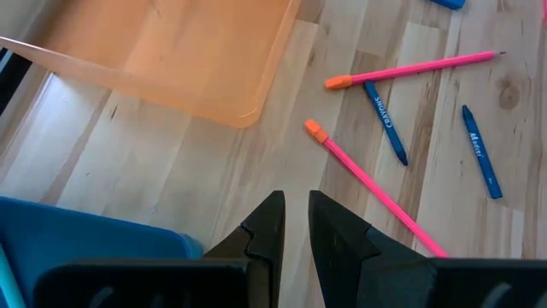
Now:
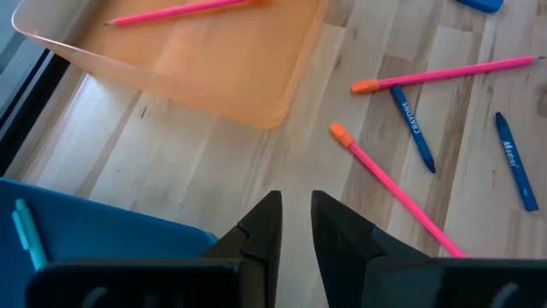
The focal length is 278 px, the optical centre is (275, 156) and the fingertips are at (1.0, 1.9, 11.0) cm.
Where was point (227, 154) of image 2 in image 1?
[202, 154]
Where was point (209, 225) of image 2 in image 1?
[185, 227]
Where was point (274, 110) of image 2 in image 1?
[249, 108]
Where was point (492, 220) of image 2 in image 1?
[461, 209]
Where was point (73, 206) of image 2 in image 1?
[40, 214]
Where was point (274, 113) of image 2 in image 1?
[249, 111]
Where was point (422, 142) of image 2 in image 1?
[394, 136]
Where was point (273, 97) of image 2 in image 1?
[247, 95]
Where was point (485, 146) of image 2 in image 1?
[453, 138]
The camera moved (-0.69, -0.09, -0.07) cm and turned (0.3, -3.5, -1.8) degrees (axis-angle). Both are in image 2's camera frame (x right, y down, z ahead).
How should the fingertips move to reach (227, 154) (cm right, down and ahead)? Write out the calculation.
Match in image 1: (202, 154)
Lens distortion: small
Without the rotation = (202, 154) rotated by (-0.3, 3.5, 1.8) degrees = (220, 153)
Disparity in x = 220 - 227 = -7 px, too small to triangulate
Estimated depth: about 25.9 cm
Right of the camera = (x - centre x) * depth / focal length = (227 - 275) * 25.9 / 278 = -4.5 cm
Down from the camera = (y - centre y) * depth / focal length = (154 - 156) * 25.9 / 278 = -0.2 cm
Offset = (right, down, depth) - fingertips = (-4.5, -0.2, 25.9) - (1.0, 1.9, 11.0) = (-5.5, -2.1, 14.9) cm
Would closing now pinch that exact spot? no
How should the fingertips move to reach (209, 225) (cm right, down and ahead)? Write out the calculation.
Match in image 1: (185, 227)
Lens distortion: small
Without the rotation = (185, 227) rotated by (-0.3, 3.5, 1.8) degrees = (201, 225)
Disparity in x = 201 - 209 = -8 px, too small to triangulate
Estimated depth: about 24.3 cm
Right of the camera = (x - centre x) * depth / focal length = (209 - 275) * 24.3 / 278 = -5.8 cm
Down from the camera = (y - centre y) * depth / focal length = (225 - 156) * 24.3 / 278 = 6.0 cm
Offset = (right, down, depth) - fingertips = (-5.8, 6.0, 24.3) - (1.0, 1.9, 11.0) = (-6.8, 4.1, 13.3) cm
Would closing now pinch that exact spot? no
